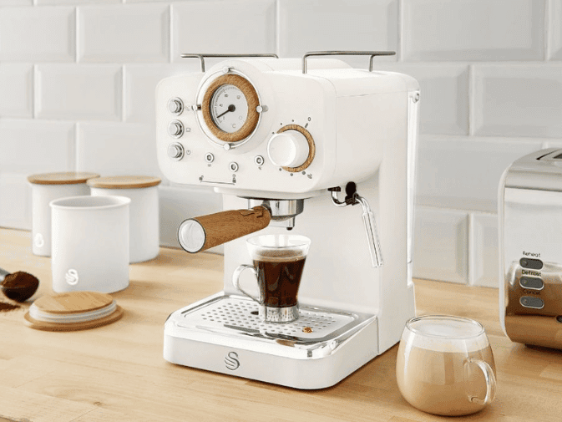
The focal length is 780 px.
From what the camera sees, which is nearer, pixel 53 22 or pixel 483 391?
pixel 483 391

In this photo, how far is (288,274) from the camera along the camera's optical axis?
0.90 m

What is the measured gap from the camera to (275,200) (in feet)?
2.90

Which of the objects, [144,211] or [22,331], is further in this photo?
[144,211]

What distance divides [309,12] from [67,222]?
1.76 ft

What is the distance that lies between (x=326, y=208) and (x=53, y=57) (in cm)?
89

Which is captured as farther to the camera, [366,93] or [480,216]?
[480,216]

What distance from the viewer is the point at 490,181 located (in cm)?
122

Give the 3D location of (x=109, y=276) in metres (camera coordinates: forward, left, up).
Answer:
(1.18, 0.26, -0.10)

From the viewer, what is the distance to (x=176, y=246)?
4.98ft

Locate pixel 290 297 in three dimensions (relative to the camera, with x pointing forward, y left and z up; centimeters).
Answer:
(91, -1, -10)

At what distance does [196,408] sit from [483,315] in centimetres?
49

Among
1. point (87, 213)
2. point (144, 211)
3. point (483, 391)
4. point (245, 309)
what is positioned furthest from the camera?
point (144, 211)

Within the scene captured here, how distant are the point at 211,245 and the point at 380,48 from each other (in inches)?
25.1

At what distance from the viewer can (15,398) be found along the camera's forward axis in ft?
2.61

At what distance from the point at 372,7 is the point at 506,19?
218 millimetres

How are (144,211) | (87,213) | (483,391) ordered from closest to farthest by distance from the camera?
(483,391) < (87,213) < (144,211)

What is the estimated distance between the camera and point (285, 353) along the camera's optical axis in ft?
2.73

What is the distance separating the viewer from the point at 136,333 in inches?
39.8

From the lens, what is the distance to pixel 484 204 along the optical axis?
4.04ft

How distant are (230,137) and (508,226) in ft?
1.12

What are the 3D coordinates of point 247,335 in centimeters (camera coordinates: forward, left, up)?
(87, 4, -14)

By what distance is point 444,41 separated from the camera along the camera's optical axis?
1224 millimetres
